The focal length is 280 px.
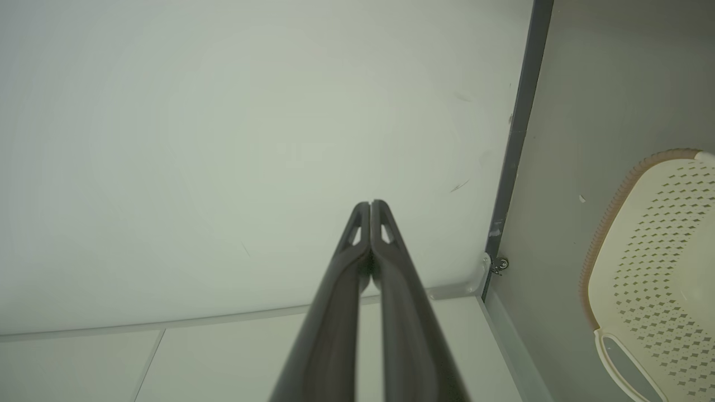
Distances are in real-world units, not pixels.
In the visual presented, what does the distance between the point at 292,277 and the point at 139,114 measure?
605 millimetres

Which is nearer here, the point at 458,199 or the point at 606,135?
the point at 606,135

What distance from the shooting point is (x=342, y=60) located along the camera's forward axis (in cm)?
56.0

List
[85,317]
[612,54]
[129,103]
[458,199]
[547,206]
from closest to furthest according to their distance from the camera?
[612,54]
[129,103]
[547,206]
[458,199]
[85,317]

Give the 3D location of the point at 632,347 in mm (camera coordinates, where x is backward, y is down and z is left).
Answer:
(-350, 194, -361)

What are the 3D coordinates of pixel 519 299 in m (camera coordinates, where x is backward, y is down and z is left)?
(-0.836, 0.300, -0.486)

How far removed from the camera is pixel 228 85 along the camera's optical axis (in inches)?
22.29

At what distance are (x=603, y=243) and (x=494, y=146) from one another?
16.11 inches

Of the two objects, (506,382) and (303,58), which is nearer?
(303,58)

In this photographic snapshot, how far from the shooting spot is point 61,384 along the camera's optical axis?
30.36 inches

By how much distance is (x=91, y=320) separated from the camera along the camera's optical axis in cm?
94.2

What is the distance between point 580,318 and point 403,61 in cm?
66.8

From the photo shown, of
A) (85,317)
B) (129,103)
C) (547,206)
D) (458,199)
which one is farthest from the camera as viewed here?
(85,317)

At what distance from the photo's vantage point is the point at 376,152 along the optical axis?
2.259 ft

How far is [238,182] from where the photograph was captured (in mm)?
696

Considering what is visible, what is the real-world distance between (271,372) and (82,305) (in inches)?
27.55

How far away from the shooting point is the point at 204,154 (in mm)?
643

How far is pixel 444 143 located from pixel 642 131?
36.0cm

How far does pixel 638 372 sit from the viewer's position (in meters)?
0.454

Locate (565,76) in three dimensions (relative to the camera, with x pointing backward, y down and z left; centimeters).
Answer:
(-54.1, -24.7, -41.0)

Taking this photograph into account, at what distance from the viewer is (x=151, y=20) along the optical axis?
1.587 ft

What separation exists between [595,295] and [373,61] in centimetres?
55.0
